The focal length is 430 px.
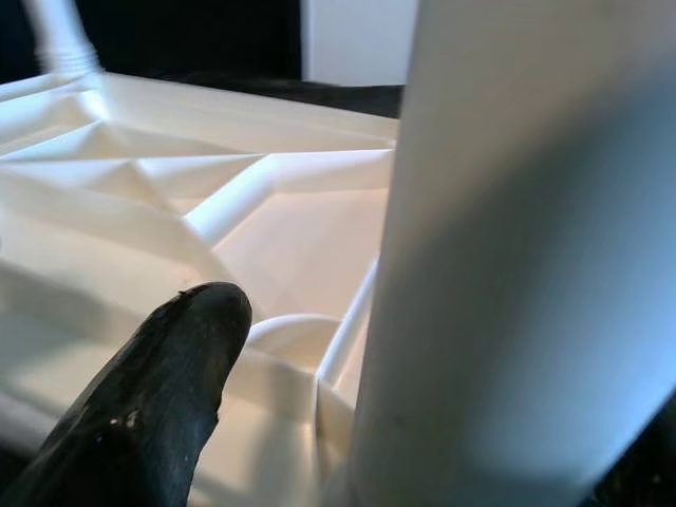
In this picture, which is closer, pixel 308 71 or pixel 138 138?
pixel 138 138

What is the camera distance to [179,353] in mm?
69

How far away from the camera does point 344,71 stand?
1.847ft

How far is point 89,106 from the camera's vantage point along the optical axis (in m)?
0.369

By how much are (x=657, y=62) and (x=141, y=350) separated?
0.075m

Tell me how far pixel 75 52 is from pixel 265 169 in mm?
307

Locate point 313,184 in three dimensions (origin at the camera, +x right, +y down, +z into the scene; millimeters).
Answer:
(-16, -41, 270)

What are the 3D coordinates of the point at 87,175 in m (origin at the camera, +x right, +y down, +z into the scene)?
(-0.147, -0.043, 0.248)

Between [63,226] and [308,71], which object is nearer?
[63,226]

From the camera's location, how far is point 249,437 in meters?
0.117

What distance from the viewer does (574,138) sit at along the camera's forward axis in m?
0.038

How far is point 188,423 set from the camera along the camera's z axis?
0.067 meters

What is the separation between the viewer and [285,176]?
270 millimetres

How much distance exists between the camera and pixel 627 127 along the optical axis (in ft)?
0.121

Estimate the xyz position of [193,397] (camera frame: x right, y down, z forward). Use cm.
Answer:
(-2.4, 2.4, 6.9)

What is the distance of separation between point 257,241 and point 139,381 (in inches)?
6.07

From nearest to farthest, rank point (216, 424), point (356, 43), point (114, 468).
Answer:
point (114, 468) → point (216, 424) → point (356, 43)

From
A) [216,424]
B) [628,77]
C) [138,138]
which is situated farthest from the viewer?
[138,138]

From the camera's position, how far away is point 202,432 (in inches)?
2.77

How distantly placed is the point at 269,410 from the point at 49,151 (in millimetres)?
259

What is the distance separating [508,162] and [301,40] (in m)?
0.606

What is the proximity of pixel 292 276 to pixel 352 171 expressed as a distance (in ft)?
0.359

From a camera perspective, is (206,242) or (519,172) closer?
(519,172)
